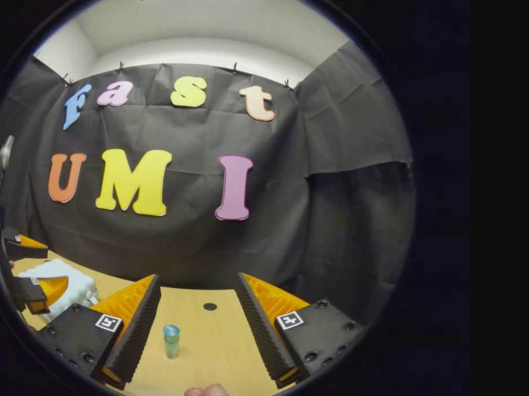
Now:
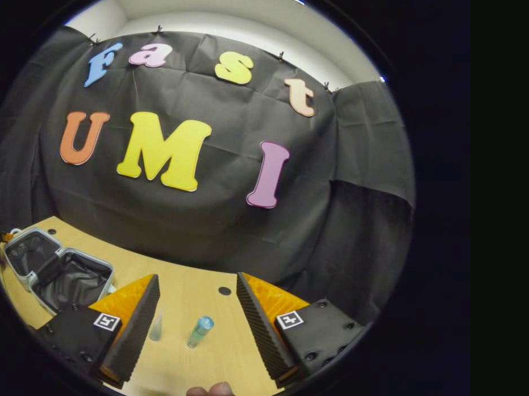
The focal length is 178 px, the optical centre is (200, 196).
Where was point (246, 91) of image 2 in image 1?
[202, 112]
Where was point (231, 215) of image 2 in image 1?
[204, 233]
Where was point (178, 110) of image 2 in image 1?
[141, 143]
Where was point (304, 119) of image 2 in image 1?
[265, 124]
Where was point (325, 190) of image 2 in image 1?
[302, 188]
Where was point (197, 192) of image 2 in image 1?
[167, 216]
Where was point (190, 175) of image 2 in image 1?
[158, 200]
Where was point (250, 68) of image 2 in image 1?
[204, 89]
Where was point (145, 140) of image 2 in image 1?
[116, 174]
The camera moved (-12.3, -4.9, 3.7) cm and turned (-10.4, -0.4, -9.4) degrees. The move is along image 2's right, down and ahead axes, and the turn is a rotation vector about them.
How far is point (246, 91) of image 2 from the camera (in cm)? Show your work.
In image 1: (202, 112)
Lens distortion: too large to triangulate
Depth by eye ≈ 70.5 cm
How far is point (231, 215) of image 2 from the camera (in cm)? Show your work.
In image 1: (204, 233)
Lens distortion: too large to triangulate
Depth by eye ≈ 76.2 cm
